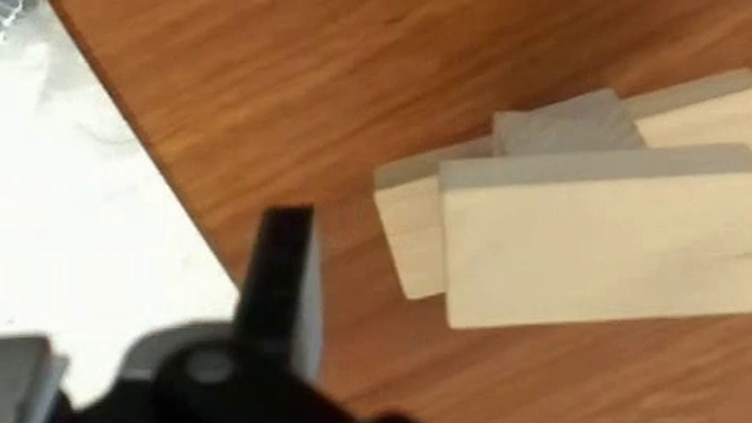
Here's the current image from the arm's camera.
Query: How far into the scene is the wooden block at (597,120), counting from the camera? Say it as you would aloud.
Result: twenty-five centimetres
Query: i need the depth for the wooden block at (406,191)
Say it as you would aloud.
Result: twenty-four centimetres
